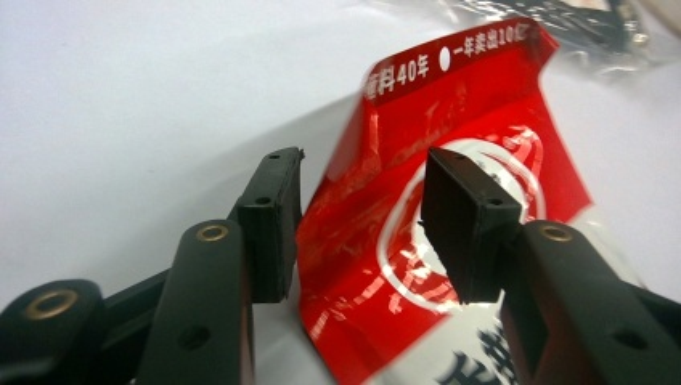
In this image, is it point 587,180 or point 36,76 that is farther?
point 587,180

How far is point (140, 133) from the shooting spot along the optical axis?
12.4 cm

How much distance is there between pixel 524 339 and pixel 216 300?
0.061 meters

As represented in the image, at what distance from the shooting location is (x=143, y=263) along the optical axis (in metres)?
0.107

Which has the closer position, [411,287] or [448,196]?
[448,196]

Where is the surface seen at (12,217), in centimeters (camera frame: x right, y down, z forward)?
(-9.5, 0.7, 10.1)

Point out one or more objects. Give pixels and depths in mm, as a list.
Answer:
- red pouch [399, 143]: 123 mm

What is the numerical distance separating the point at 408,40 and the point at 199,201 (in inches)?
5.89

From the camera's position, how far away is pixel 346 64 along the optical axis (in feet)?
0.573

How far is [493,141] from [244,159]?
0.104 meters

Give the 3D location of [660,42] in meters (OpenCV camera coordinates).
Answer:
(0.301, -0.142, 0.326)

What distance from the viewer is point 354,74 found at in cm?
17.4

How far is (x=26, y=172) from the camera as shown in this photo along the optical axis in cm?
10.7

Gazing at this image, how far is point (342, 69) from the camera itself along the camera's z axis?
0.566ft

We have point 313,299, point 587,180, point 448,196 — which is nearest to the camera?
point 448,196

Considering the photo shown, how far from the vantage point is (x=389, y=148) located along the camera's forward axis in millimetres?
121

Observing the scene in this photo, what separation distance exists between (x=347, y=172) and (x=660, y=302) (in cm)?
7.8

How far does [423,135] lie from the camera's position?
123 mm
